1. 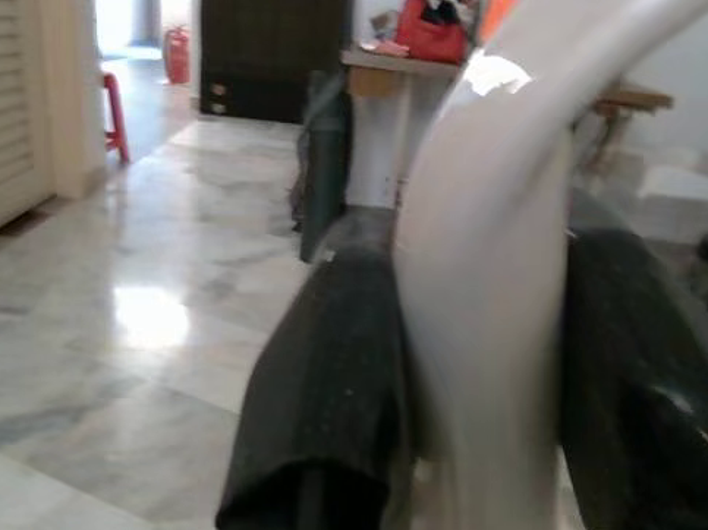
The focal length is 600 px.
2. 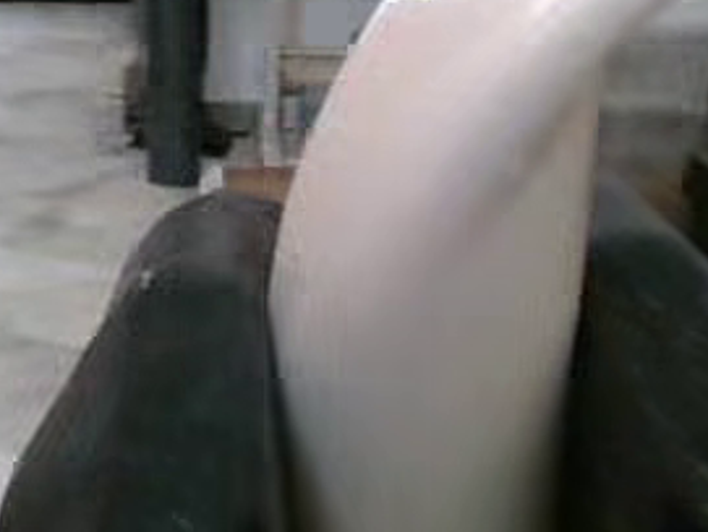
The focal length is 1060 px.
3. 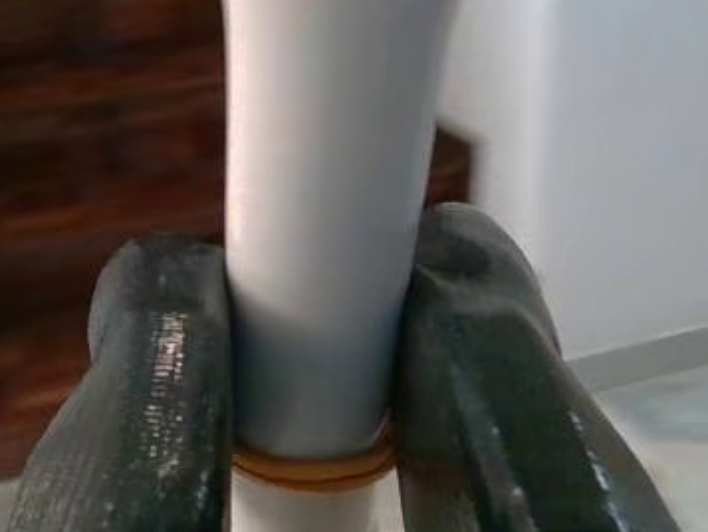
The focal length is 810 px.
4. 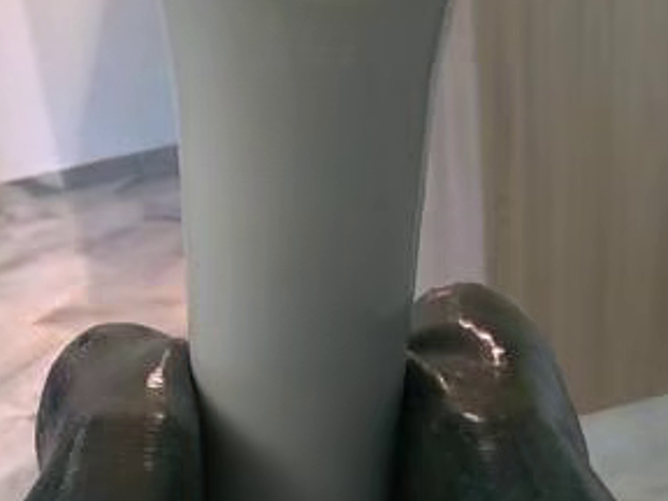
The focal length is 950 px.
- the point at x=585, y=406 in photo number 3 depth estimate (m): 0.074
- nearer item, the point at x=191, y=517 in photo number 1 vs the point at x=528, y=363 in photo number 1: point at x=528, y=363 in photo number 1
